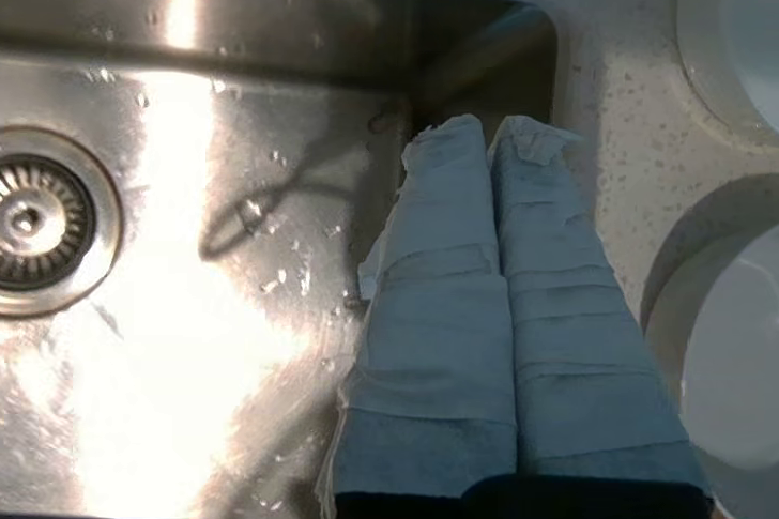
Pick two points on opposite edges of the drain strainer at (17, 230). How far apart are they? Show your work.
Real span ≈ 12.2 cm
Edge pixels: (17, 130), (17, 315)
Span in pixels = 315 - 130 = 185 px
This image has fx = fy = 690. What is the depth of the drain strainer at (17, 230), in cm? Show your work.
Depth = focal length × real span / span in pixels = 690 × 12.2 / 185 = 45.5 cm
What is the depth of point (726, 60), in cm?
28.2
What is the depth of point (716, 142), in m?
0.306
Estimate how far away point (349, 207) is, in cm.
49.9
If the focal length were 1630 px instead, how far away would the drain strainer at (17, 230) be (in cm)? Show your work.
Depth = focal length × real span / span in pixels = 1630 × 12.2 / 185 = 107.5 cm
